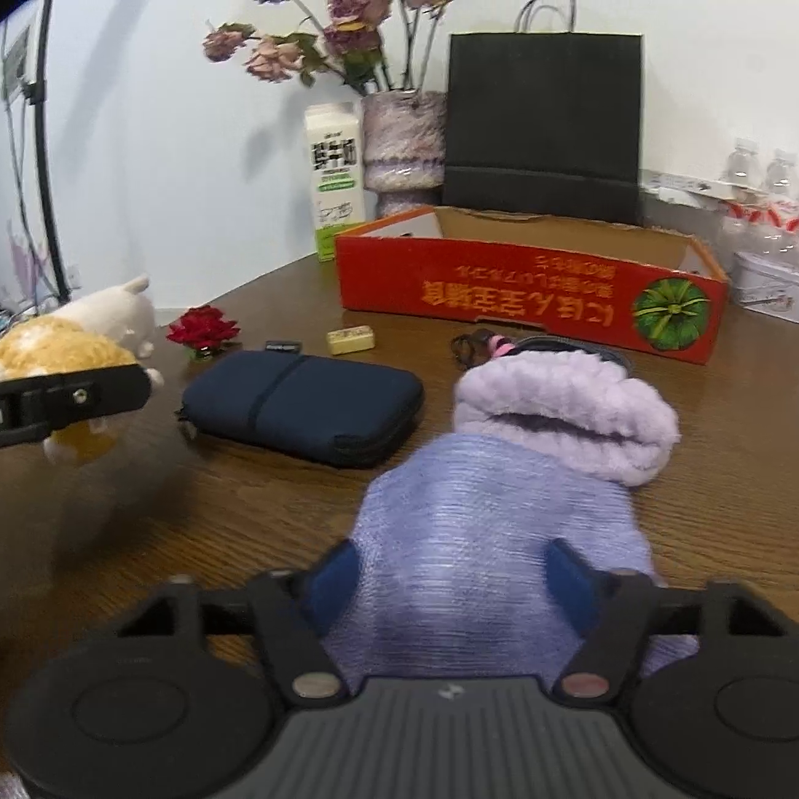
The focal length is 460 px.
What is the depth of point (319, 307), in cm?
41.5
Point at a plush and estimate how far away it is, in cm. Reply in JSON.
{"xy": [65, 351], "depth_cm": 13.0}
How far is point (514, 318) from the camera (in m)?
0.348
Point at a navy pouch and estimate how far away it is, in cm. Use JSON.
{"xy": [305, 406], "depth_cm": 21.1}
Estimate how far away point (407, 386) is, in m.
0.227
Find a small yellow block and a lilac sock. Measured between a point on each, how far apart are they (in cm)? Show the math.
Small yellow block: at (351, 340), depth ≈ 31.7 cm
Lilac sock: at (514, 492), depth ≈ 14.4 cm
Difference in the image plane ≈ 12.9 cm
Depth difference = 31.7 - 14.4 = 17.3 cm
Total distance = sqrt(difference in the image plane^2 + depth difference^2) = sqrt(12.9^2 + 17.3^2) = 21.6 cm
